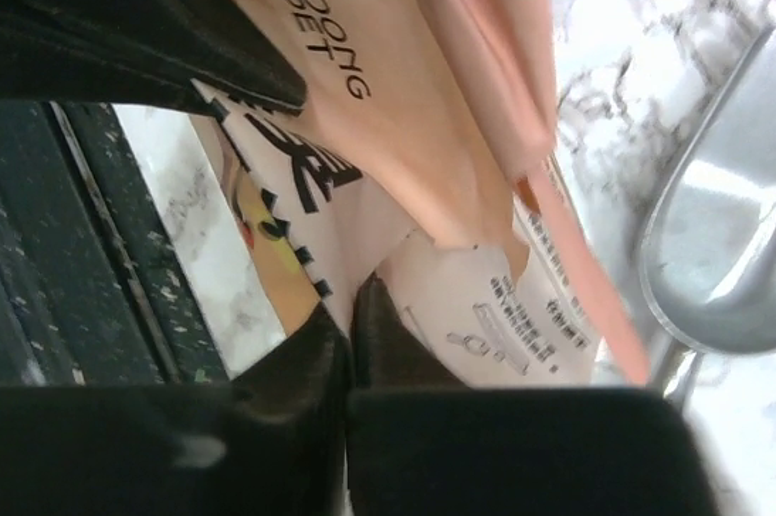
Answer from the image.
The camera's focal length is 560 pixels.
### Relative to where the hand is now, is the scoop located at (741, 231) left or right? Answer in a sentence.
With the gripper as reference, the scoop located at (741, 231) sits to the right.

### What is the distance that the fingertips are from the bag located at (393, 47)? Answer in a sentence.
Right now, the bag located at (393, 47) is 6.6 centimeters from the gripper tips.

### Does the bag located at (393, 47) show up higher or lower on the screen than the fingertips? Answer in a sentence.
In the shot, the bag located at (393, 47) appears higher than the fingertips.

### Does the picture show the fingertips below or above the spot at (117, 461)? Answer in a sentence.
The fingertips appear above the spot at (117, 461) in the picture.

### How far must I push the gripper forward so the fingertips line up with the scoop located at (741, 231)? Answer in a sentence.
Projected onto the approach axis, the distance from the fingertips to the scoop located at (741, 231) comes to 8.3 centimeters.

